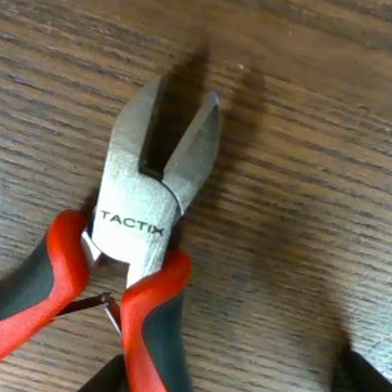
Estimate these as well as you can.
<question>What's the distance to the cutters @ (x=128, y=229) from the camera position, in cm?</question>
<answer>Approx. 8.1 centimeters</answer>
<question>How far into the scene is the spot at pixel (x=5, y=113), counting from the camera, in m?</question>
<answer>Approx. 0.083 meters</answer>
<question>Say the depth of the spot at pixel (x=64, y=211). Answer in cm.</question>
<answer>Approx. 8.6 centimeters</answer>
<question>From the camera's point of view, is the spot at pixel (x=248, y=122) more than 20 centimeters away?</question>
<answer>Nope</answer>
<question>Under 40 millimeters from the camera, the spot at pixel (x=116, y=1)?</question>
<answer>Nope</answer>
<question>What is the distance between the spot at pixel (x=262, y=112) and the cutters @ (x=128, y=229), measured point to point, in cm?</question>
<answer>Approx. 2.9 centimeters</answer>
